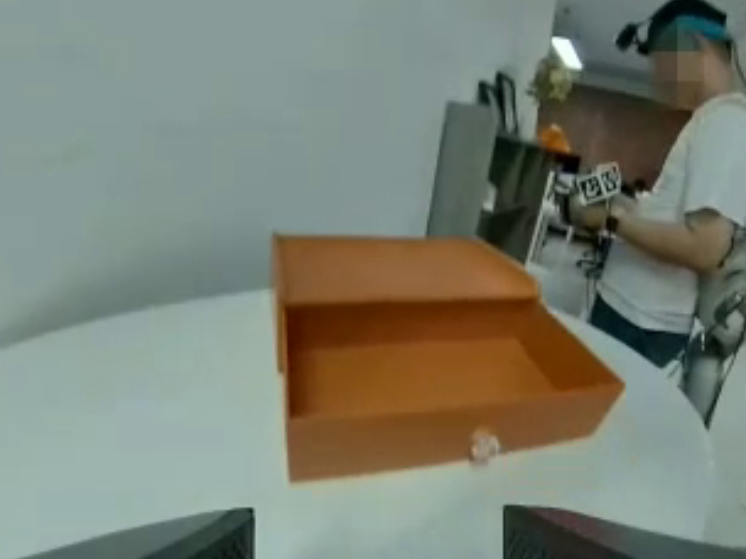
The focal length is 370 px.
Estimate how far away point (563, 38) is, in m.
3.647
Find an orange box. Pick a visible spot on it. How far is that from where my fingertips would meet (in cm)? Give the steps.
Where the fingertips would meet: pixel (417, 501), depth ≈ 11.0 cm
Orange box: pixel (428, 356), depth ≈ 32.8 cm
Ahead = object depth − fingertip depth = 32.8 − 11.0 = 21.8 cm
Right of the fingertips ≈ 2.5 cm
Down from the fingertips ≈ -3.1 cm
Total distance = √(ahead² + right² + down²) = √(21.8² + 2.5² + (-3.1)²) = 22.2 cm
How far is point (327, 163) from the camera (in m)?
0.571
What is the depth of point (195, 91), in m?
0.346
